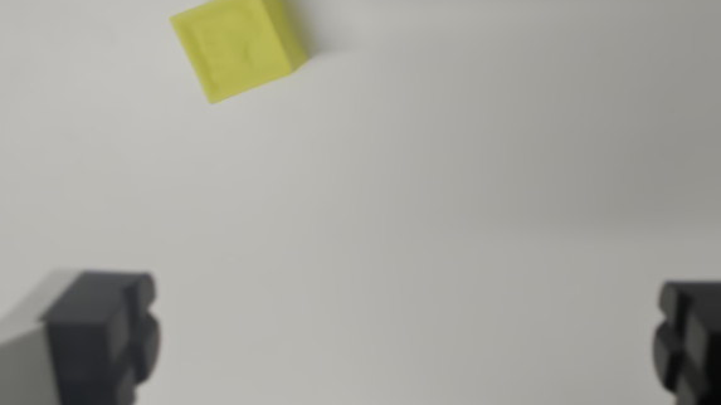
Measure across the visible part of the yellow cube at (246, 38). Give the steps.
Real span ≈ 6.6 cm
Opposite edges: (190, 60), (292, 21)
Apparent span = √((292 − 190)² + (60 − 21)²) = 109 px
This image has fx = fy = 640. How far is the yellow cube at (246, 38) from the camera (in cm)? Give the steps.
Depth = focal length × real span ÷ apparent span = 640 × 6.6 ÷ 109 = 38.8 cm
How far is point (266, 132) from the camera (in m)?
0.433
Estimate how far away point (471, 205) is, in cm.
44.0
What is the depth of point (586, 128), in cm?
42.4
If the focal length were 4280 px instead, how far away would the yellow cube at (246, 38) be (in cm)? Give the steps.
Depth = focal length × real span ÷ apparent span = 4280 × 6.6 ÷ 109 = 259.2 cm
